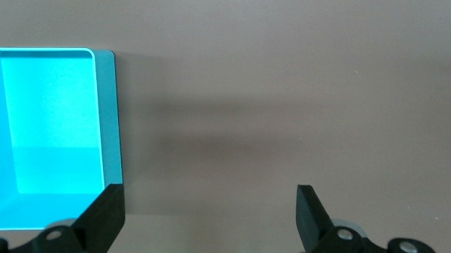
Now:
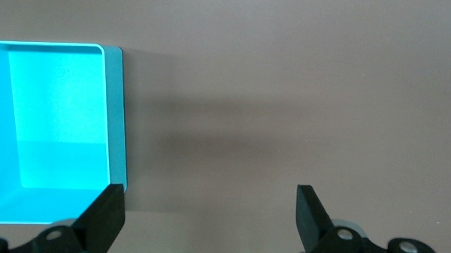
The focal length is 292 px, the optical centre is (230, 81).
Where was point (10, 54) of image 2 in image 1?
[2, 60]
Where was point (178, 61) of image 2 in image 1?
[170, 63]
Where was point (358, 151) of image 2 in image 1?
[353, 148]
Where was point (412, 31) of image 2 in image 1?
[404, 27]
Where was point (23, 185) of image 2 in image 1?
[19, 191]
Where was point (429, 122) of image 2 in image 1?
[424, 118]
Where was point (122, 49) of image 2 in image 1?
[113, 52]
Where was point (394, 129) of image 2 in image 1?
[389, 125]
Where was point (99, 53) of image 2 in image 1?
[90, 57]
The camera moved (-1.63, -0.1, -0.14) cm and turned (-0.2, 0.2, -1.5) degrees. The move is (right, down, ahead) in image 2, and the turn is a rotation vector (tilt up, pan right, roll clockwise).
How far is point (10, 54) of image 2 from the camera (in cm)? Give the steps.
In image 1: (2, 60)
Lens distortion: small
Corrected for the turn = (2, 60) rotated by (0.2, -0.2, 1.5) degrees = (1, 53)
Shift in x = 1 - 10 = -9 px, too small to triangulate
Estimated depth: about 55.5 cm
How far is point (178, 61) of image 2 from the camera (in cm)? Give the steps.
In image 1: (170, 63)
Lens distortion: small
Corrected for the turn = (170, 63) rotated by (0.2, -0.2, 1.5) degrees = (169, 60)
Shift in x = 169 - 178 = -9 px, too small to triangulate
Estimated depth: about 56.0 cm
